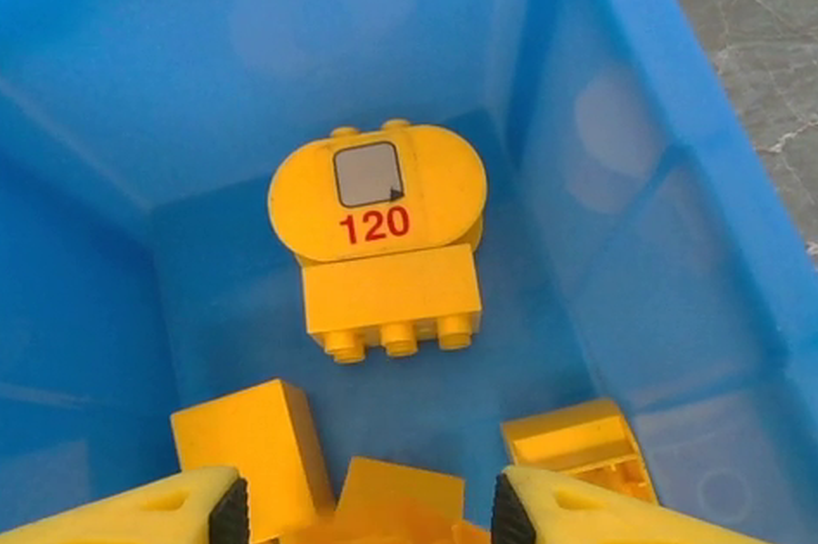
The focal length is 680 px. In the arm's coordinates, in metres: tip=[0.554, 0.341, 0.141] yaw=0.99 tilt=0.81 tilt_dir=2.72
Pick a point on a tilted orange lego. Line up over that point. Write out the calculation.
Tilted orange lego: at (388, 543)
Spot straight below the gripper: (423, 492)
Gap right in the picture ≈ -0.006 m
Gap up in the picture ≈ -0.011 m
Picture right, in the arm's axes = (cos(yaw), sin(yaw)) = (cos(0.99), sin(0.99)) = (0.549, 0.836)
Picture up, in the arm's axes = (-sin(yaw), cos(yaw)) = (-0.836, 0.549)
Move = gap right × picture right + gap up × picture up = -0.006 × (0.549, 0.836) + (-0.011) × (-0.836, 0.549) = (0.006, -0.011) m
Target = tip + move = (0.554, 0.341) + (0.006, -0.011) = (0.560, 0.330) m
Distance to move = √(0.006² + (-0.011)²) = 0.013 m
Lined up before the move (within 0.02 m)? 0.013 < 0.02, so yes
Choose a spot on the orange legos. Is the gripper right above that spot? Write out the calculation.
Orange legos: at (391, 275)
Spot straight below the gripper: (423, 492)
Gap right in the picture ≈ -0.006 m
Gap up in the picture ≈ 0.057 m
Picture right, in the arm's axes = (cos(yaw), sin(yaw)) = (cos(0.99), sin(0.99)) = (0.549, 0.836)
Picture up, in the arm's axes = (-sin(yaw), cos(yaw)) = (-0.836, 0.549)
Move = gap right × picture right + gap up × picture up = -0.006 × (0.549, 0.836) + 0.057 × (-0.836, 0.549) = (-0.051, 0.026) m
Target = tip + move = (0.554, 0.341) + (-0.051, 0.026) = (0.503, 0.367) m
Distance to move = √((-0.051)² + 0.026²) = 0.057 m
Lined up (within 0.02 m)? 0.057 ≥ 0.02, so no
